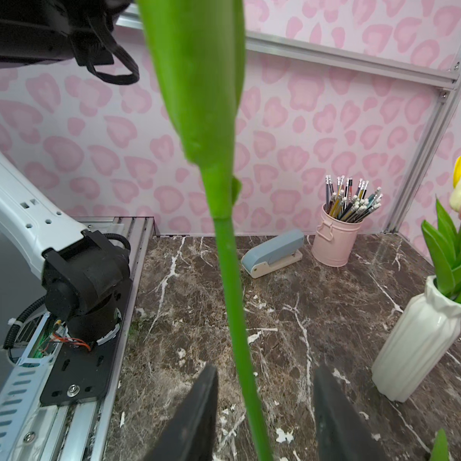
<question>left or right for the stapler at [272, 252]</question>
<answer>right</answer>
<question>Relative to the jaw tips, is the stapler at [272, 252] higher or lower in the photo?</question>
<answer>higher</answer>
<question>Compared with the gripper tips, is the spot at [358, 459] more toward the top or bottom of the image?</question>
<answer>bottom</answer>
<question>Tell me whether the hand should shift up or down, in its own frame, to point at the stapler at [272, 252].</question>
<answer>down</answer>
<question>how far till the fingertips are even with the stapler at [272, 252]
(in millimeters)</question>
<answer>~396 mm</answer>
